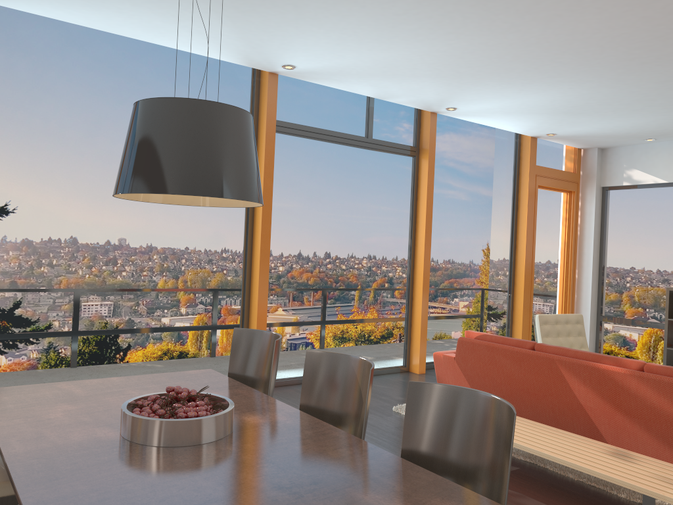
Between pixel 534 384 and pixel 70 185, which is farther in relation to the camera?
pixel 70 185

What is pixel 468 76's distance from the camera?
5553 mm

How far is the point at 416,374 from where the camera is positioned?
695cm

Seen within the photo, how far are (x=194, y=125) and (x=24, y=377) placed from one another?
3639mm

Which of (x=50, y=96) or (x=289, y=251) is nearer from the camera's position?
(x=50, y=96)

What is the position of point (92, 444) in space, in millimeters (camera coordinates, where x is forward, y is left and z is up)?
(2069, 864, -698)

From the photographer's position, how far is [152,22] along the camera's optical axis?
4.56 m

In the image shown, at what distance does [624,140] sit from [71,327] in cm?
734

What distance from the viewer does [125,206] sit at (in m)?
5.11

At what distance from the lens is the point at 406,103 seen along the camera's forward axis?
6.66 m

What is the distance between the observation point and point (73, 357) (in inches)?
193

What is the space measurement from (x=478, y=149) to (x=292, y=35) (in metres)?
3.86

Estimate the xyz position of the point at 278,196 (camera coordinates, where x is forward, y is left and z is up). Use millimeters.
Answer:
(6018, 594, 521)

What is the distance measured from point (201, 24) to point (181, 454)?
3.56m

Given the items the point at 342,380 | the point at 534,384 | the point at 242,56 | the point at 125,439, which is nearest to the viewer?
the point at 125,439

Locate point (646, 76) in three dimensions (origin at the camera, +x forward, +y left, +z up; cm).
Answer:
(531, -282, 156)

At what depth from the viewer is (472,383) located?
4.52 m

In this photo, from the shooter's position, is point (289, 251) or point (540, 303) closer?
point (289, 251)

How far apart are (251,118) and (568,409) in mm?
2924

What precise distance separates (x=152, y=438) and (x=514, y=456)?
302cm

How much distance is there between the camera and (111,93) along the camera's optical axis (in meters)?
5.02

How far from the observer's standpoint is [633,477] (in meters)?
2.96

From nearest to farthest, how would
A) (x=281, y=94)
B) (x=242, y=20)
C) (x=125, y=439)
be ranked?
(x=125, y=439)
(x=242, y=20)
(x=281, y=94)
